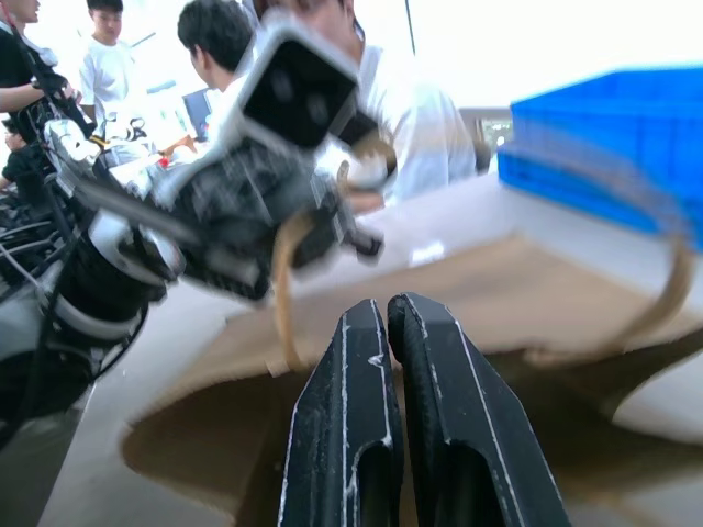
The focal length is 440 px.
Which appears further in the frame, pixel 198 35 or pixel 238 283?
pixel 198 35

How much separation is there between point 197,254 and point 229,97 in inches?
3.02

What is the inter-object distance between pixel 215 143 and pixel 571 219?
38.9 centimetres

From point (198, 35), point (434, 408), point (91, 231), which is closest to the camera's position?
point (434, 408)

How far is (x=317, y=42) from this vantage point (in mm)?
183

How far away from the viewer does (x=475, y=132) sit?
90.0cm

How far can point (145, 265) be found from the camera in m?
0.28

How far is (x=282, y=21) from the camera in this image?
17.9 centimetres

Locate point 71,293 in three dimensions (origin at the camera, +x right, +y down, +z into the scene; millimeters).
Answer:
(-176, 19, 275)

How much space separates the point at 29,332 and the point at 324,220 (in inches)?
9.07

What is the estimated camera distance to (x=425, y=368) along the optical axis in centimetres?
6.8

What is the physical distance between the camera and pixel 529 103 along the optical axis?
588mm

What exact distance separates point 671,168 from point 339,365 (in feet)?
1.49

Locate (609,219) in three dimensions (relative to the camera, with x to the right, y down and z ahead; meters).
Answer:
(0.259, -0.044, 0.423)

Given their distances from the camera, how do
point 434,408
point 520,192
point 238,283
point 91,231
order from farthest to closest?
point 520,192 > point 91,231 > point 238,283 > point 434,408

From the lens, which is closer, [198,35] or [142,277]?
[142,277]

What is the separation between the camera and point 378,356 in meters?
0.07

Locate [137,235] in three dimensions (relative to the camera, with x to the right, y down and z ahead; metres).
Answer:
(-0.123, -0.017, 0.255)

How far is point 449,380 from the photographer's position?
0.213 ft

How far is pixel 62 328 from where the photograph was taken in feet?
0.92

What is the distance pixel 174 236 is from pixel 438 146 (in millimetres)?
773

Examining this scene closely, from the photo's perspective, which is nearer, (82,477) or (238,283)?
(238,283)

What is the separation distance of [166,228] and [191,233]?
0.01 meters
